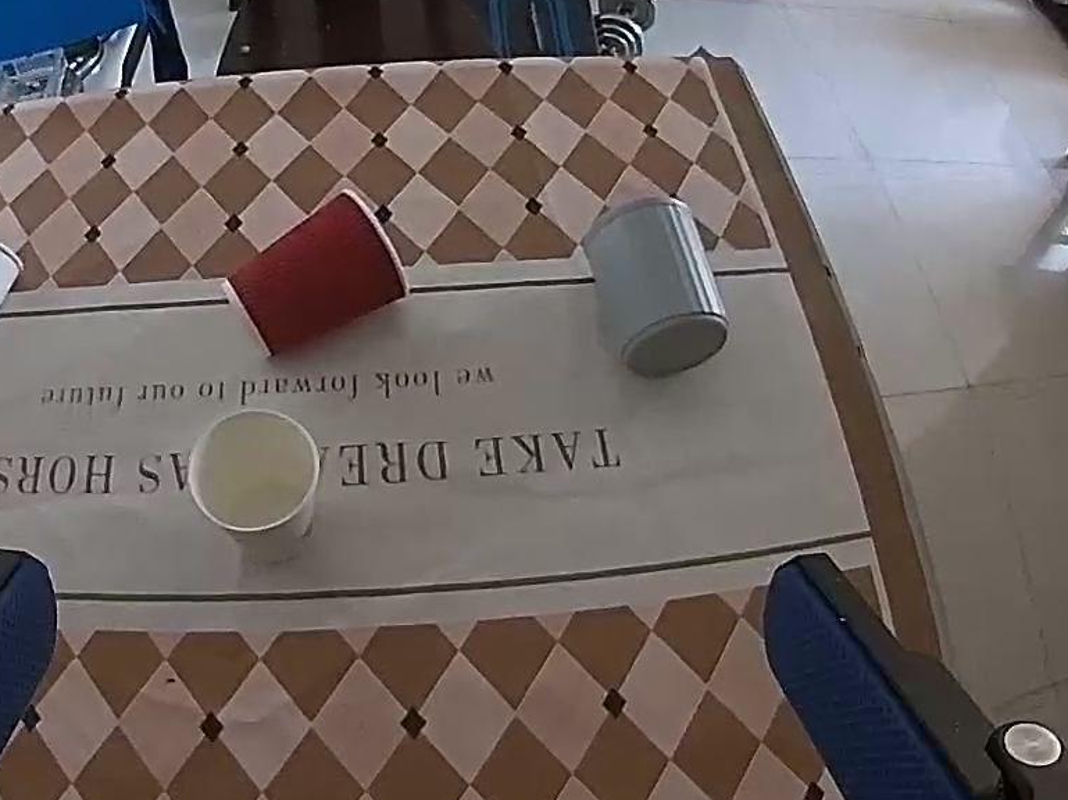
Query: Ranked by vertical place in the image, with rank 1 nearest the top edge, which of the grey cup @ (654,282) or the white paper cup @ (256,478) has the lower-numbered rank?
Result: The grey cup
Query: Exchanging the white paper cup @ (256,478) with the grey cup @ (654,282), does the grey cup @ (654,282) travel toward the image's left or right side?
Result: Left
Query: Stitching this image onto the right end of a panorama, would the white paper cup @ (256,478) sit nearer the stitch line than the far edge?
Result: Yes
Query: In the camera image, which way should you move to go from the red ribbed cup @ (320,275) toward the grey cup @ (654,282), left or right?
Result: Right
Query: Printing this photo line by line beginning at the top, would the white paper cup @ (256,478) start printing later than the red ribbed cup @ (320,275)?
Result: Yes
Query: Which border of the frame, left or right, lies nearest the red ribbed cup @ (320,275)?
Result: Left
